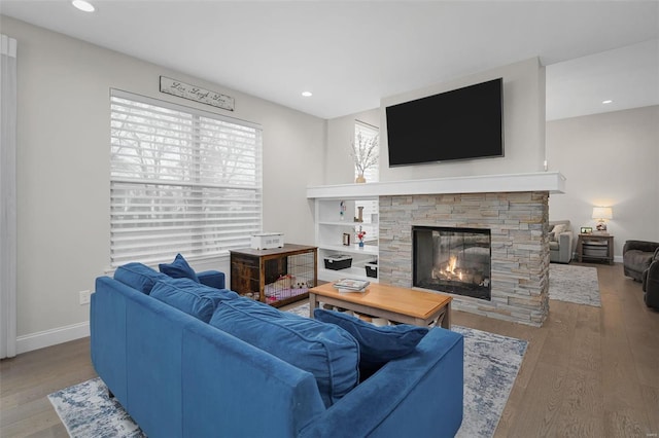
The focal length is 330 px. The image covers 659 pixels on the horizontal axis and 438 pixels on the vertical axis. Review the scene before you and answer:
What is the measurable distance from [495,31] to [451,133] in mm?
1071

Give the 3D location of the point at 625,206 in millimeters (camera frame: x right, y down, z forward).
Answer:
(5392, -234, 6086)

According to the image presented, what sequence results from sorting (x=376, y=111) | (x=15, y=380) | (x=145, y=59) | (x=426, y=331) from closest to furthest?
(x=426, y=331) < (x=15, y=380) < (x=145, y=59) < (x=376, y=111)

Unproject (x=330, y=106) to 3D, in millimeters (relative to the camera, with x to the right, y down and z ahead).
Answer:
(7, -1565, 4637)

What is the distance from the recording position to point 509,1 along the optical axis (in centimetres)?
237

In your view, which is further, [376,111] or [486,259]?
[376,111]

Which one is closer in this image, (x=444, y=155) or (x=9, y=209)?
(x=9, y=209)

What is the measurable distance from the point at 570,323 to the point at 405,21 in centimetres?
310

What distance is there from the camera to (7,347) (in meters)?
2.45

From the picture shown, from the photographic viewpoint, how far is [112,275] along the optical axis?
9.91ft

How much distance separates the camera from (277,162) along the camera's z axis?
4.57 metres

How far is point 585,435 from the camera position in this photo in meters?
1.64

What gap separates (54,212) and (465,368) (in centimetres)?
338

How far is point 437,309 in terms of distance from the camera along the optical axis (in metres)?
2.35

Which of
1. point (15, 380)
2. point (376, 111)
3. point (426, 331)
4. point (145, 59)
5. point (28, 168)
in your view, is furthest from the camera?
point (376, 111)

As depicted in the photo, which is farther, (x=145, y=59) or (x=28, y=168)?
(x=145, y=59)

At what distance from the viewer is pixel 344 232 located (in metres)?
5.34

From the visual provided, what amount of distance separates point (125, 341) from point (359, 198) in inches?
134

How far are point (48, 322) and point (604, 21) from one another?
16.4 feet

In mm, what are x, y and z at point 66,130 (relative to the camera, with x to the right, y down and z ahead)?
(-2184, -739, 2773)

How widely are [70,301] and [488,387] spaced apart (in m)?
3.27

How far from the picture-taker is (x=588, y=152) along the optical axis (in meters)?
6.39

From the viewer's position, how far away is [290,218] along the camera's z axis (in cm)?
476
